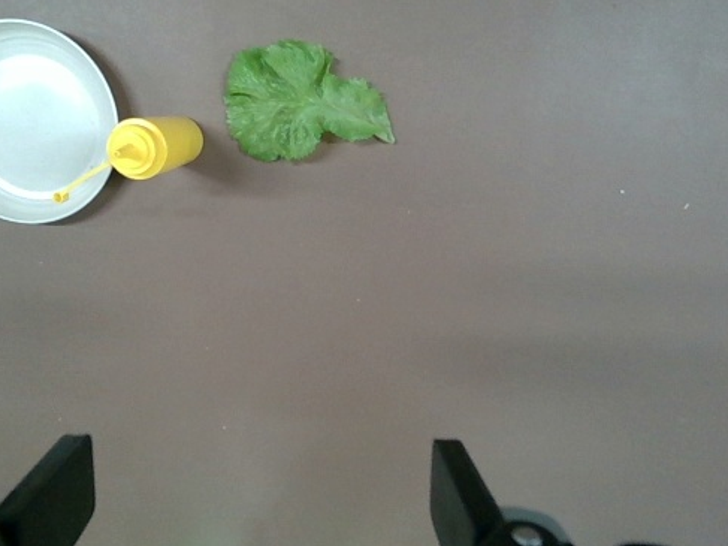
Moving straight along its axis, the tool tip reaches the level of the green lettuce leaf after 412 mm.
